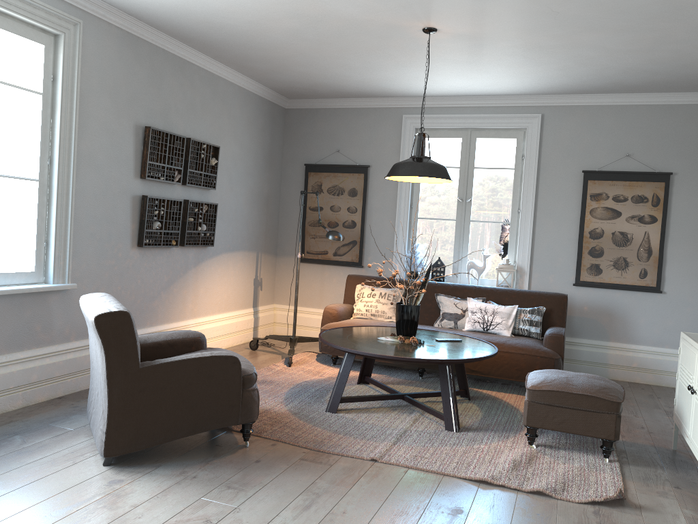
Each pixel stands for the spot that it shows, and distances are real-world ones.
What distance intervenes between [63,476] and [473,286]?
394 cm

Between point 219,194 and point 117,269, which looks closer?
point 117,269

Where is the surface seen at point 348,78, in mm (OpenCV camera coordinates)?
(-3, -1736, 5837)

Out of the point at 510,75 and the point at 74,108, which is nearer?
the point at 74,108

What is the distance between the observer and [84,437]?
3.42 metres

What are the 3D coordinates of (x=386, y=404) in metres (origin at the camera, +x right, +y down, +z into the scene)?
(0.27, 1.08, 4.43)

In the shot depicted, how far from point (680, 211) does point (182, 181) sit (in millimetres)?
4591

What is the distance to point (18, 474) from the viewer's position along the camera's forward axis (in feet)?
9.43

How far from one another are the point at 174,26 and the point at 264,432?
310 cm

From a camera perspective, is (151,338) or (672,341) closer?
(151,338)

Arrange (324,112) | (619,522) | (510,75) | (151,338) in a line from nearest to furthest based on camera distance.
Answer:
(619,522), (151,338), (510,75), (324,112)

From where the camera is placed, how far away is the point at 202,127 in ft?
18.2

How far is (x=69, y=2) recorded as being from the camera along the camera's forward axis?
13.2 feet

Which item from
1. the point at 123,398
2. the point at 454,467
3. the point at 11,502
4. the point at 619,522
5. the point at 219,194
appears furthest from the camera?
the point at 219,194

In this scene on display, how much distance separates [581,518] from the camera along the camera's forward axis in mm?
2801

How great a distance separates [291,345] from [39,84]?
3.00 metres

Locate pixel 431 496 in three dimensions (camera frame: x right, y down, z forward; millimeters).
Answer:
(398, 1155, 2932)

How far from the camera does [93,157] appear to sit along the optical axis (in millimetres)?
4320

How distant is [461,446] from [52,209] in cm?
306

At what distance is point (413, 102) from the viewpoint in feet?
21.3

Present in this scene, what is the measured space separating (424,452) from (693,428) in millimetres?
1468

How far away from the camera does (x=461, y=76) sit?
5529mm

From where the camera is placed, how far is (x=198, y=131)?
5.49m
